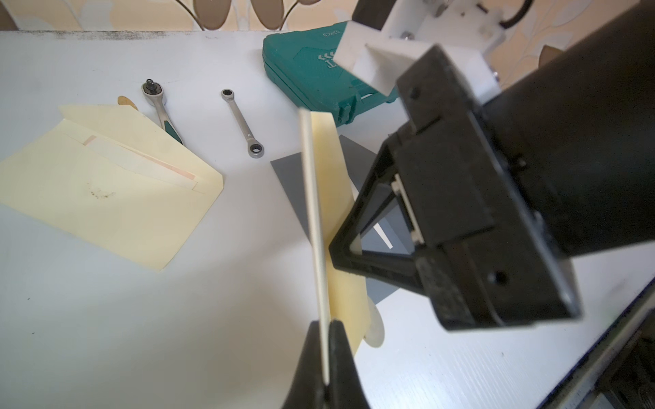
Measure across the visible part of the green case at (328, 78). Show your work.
Actual size ≈ 18.6 cm
Endpoints: (293, 31), (355, 115)
Size in the image = √((355 − 293)² + (115 − 31)²) = 104 px
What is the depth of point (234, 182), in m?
0.30
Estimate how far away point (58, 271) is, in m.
0.22
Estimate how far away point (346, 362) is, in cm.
7.0
